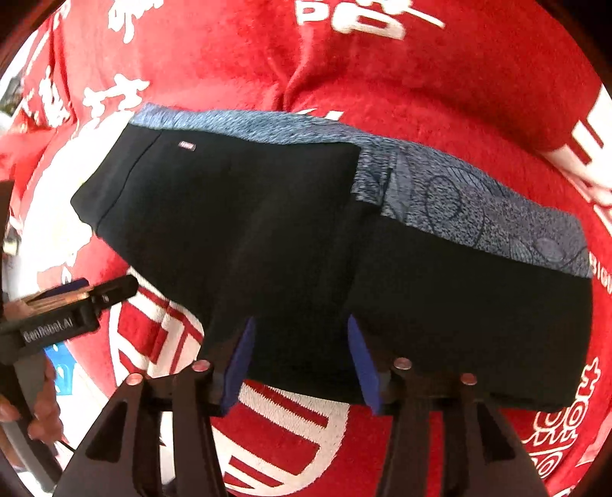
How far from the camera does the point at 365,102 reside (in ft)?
0.683

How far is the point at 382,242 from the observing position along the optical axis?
136 mm

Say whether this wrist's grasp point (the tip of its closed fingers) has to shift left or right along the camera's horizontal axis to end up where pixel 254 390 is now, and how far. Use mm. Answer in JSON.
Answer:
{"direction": "left", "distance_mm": 34}

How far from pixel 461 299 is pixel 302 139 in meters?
0.163

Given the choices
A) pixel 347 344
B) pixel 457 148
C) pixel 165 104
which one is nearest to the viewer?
pixel 347 344

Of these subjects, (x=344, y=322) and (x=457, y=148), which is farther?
(x=457, y=148)

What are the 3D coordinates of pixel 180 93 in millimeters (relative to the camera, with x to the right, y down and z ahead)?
(-190, -260, 264)

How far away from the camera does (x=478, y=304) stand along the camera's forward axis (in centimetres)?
11.3

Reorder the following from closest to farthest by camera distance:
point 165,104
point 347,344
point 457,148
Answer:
point 347,344
point 457,148
point 165,104

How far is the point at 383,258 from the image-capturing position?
0.133 meters

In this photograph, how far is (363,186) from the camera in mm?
148

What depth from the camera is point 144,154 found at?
21.1 cm

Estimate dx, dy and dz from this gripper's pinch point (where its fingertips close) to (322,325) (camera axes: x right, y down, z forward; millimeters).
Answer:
(11, 2, 2)

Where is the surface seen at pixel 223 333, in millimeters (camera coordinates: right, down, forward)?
(-51, 49, 144)

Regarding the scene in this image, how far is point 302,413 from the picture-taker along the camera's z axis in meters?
0.135

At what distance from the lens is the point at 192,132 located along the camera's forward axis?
204 millimetres

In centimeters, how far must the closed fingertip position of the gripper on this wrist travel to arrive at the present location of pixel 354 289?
3.5

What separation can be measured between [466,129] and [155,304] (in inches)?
13.93

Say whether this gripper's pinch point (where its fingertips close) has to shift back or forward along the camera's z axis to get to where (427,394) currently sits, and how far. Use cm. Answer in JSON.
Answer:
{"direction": "back", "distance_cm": 7.0}

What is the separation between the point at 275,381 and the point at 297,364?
19mm

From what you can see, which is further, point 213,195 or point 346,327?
point 213,195

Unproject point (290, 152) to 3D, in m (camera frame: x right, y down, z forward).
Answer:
(-0.009, -0.085, 0.173)

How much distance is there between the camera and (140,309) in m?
0.181

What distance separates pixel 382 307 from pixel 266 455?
0.140 meters

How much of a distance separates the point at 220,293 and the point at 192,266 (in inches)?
1.36

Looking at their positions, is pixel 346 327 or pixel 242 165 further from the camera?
pixel 242 165

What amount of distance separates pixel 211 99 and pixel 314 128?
18.8 cm
